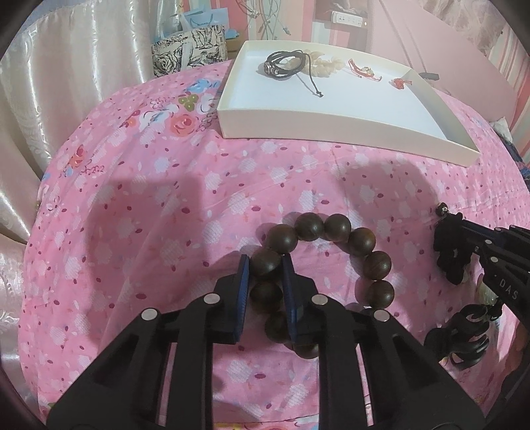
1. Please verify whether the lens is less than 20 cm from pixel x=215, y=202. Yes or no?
Yes.
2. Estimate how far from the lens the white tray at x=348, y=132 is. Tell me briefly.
I'd estimate 16.5 cm.
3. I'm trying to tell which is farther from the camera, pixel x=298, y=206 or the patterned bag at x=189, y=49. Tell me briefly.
The patterned bag at x=189, y=49 is further away.
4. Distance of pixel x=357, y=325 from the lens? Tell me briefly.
Pixel x=357, y=325 sits about 6.3 cm away.
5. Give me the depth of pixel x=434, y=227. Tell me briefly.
I'd estimate 13.4 cm.
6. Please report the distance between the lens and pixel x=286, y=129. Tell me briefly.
It's 16.9 cm away.
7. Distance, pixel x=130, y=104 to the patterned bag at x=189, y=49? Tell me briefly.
Close to 29.0 cm.
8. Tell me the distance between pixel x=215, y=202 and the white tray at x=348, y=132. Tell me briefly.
Roughly 13.0 cm in a straight line.
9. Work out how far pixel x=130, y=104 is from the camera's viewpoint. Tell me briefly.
I'd estimate 22.4 cm.
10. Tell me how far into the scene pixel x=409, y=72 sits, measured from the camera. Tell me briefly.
25.6 cm or so.
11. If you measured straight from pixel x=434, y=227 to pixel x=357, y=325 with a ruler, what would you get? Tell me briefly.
About 13.7 cm, straight-line.
